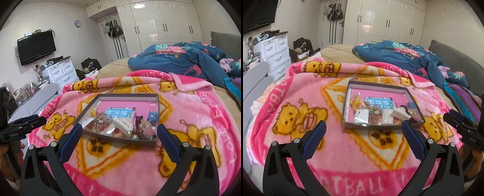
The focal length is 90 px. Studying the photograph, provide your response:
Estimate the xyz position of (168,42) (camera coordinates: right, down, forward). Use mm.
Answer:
(1344, -1553, 1913)

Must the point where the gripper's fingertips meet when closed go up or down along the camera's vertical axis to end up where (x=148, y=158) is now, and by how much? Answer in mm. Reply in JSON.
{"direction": "down", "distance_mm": 118}

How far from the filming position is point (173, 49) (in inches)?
18.91

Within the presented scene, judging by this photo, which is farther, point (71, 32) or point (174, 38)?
point (174, 38)

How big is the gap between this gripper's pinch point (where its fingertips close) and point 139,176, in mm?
157

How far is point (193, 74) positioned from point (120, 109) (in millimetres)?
554

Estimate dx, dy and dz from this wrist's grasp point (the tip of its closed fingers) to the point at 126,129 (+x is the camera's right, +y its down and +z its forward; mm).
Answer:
(17, 49, 124)

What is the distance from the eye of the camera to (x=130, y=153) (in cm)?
22.3

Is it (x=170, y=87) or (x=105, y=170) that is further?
(x=170, y=87)

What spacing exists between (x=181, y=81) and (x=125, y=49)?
3004mm

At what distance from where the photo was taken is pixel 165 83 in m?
0.47

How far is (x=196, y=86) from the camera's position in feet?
1.21

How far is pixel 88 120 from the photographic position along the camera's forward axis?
0.33 m

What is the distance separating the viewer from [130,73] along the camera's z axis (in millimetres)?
607

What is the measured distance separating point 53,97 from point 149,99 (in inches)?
52.15

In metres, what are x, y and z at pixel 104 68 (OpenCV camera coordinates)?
(-0.214, -0.422, 1.211)

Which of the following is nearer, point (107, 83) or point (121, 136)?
point (121, 136)

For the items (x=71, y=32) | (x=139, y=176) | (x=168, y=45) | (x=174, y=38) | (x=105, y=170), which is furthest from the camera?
(x=174, y=38)

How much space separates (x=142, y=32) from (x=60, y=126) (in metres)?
2.73

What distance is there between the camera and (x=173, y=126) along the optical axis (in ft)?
0.85

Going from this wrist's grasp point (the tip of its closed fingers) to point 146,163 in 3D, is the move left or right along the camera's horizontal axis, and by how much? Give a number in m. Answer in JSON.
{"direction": "right", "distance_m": 0.067}

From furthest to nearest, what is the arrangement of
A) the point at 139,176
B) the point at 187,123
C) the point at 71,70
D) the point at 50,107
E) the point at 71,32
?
the point at 71,32 → the point at 71,70 → the point at 50,107 → the point at 187,123 → the point at 139,176

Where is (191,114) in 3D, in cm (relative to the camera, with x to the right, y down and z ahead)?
(26.8, 5.6, 26.7)

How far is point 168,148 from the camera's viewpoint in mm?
73

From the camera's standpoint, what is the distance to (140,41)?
220.1 cm

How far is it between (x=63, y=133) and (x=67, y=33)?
2.31m

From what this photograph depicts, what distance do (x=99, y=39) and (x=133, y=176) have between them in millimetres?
3550
